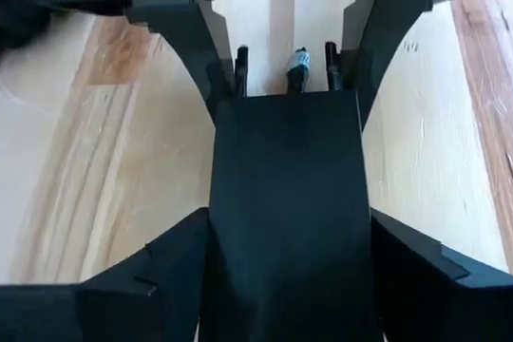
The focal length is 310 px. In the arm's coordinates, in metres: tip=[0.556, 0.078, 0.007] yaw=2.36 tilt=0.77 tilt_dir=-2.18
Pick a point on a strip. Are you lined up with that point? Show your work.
Strip: pixel (293, 218)
Where the gripper would land if it went straight down: (294, 224)
Offset right in the picture ≈ 0.001 m
Offset up in the picture ≈ -0.003 m
Picture right, in the arm's axes = (cos(yaw), sin(yaw)) = (cos(2.36), sin(2.36)) = (-0.710, 0.704)
Picture up, in the arm's axes = (-sin(yaw), cos(yaw)) = (-0.704, -0.710)
Move = offset right * picture right + offset up * picture up = 0.001 * (-0.710, 0.704) + (-0.003) * (-0.704, -0.710) = (0.001, 0.003) m
Goal = tip + move = (0.556, 0.078) + (0.001, 0.003) = (0.557, 0.081) m
Distance to move = sqrt(0.001^2 + 0.003^2) = 0.003 m
Lined up (within 0.02 m)? 0.003 < 0.02, so yes
